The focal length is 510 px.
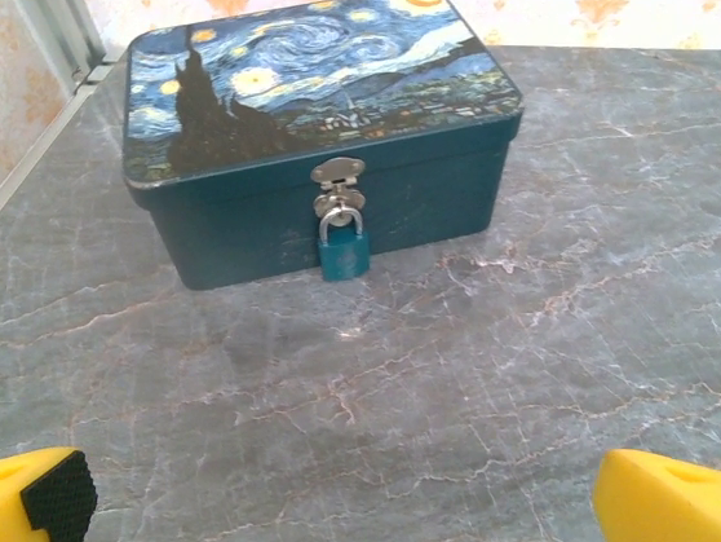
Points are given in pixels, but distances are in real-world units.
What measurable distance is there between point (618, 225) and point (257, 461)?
0.716 ft

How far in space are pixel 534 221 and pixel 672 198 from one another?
7.9cm

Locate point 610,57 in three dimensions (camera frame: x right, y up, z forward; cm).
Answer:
(18.0, 15.4, 37.7)

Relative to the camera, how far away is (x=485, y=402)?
217mm

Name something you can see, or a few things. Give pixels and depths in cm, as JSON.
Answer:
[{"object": "blue box", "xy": [315, 128], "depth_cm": 21.7}, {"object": "small teal padlock", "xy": [344, 250], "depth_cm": 24.3}]

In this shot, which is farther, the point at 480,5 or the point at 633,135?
the point at 480,5

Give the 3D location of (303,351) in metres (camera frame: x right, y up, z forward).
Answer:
(-0.027, -0.037, 0.235)

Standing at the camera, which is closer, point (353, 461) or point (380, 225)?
point (353, 461)

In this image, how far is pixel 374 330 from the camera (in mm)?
241

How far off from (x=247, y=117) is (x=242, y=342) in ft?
0.34

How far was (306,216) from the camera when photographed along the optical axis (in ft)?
0.77

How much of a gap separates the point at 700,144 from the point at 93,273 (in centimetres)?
36.0

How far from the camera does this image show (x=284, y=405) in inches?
8.60

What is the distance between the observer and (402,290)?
255 millimetres

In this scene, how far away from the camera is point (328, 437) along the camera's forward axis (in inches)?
8.22

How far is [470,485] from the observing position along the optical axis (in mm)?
196

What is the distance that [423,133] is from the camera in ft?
0.70

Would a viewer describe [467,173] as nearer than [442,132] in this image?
No
